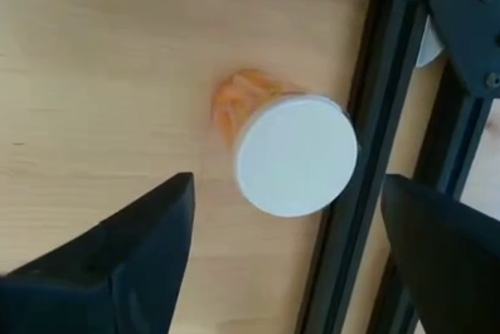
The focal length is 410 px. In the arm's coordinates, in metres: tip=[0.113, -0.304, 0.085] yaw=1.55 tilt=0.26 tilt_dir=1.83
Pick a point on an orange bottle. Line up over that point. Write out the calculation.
Orange bottle: at (290, 146)
Spot straight below the gripper: (259, 153)
Offset right in the picture ≈ 0.011 m
Offset up in the picture ≈ 0.001 m
Picture right, in the arm's axes = (cos(yaw), sin(yaw)) = (cos(1.55), sin(1.55)) = (0.021, 1.000)
Picture up, in the arm's axes = (-sin(yaw), cos(yaw)) = (-1.000, 0.021)
Move = offset right × picture right + offset up × picture up = 0.011 × (0.021, 1.000) + 0.001 × (-1.000, 0.021) = (-0.001, 0.011) m
New position = tip + move = (0.113, -0.304) + (-0.001, 0.011) = (0.112, -0.293) m
Length of the move = √((-0.001)² + 0.011²) = 0.011 m
Lined up before the move (within 0.02 m)? 0.011 < 0.02, so yes
